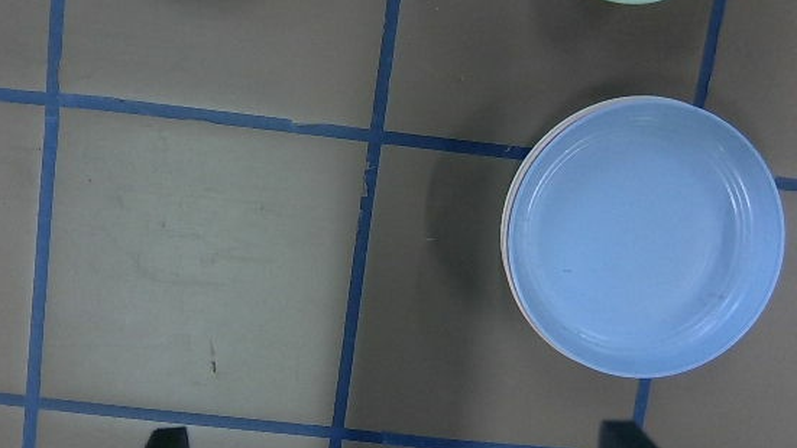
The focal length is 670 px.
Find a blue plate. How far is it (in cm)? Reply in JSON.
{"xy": [644, 226], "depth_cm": 51.9}
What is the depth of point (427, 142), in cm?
51.2
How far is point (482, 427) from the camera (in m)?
0.543
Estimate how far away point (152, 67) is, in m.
0.499
